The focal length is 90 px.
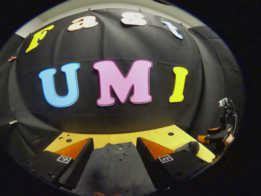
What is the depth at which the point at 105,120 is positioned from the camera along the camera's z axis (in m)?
0.581

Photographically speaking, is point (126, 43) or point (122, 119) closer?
point (126, 43)

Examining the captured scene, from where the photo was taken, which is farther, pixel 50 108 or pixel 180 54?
pixel 180 54

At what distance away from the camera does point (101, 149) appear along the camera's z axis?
437 millimetres

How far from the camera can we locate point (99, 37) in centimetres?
40.1

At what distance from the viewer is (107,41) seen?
422mm

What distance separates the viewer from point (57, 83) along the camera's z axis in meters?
0.405

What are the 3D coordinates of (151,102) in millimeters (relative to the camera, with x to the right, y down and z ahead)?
(145, 37, 574)

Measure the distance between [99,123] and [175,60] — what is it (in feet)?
2.499

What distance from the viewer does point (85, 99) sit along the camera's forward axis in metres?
0.490

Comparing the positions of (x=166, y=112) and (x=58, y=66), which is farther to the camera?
(x=166, y=112)

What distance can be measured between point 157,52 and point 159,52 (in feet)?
0.057

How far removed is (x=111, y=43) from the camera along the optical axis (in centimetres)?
42.9

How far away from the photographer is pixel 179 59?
1.731 feet

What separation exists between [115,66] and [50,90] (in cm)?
47.9

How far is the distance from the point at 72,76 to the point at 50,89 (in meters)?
0.198

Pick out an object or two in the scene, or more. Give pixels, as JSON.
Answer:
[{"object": "dark shirt", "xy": [115, 168]}]

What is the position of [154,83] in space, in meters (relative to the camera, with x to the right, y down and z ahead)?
(0.158, -0.101, 0.538)
